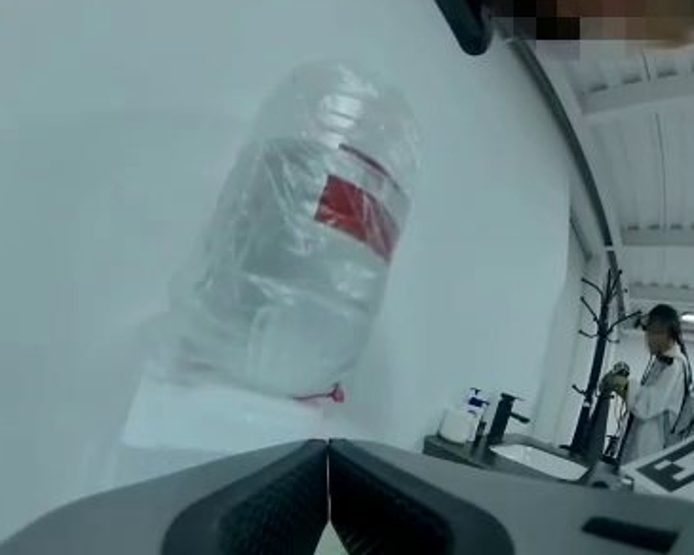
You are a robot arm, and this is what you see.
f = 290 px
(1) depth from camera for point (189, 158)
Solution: Point (189, 158) sits about 0.425 meters away.
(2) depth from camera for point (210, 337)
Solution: Point (210, 337) sits about 0.279 meters away.
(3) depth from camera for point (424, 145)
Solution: Point (424, 145) sits about 0.761 meters away.
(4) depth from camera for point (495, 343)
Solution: Point (495, 343) sits about 1.005 meters away.
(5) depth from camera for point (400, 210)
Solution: Point (400, 210) sits about 0.367 meters away.
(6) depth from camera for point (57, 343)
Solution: Point (57, 343) sits about 0.297 meters away.
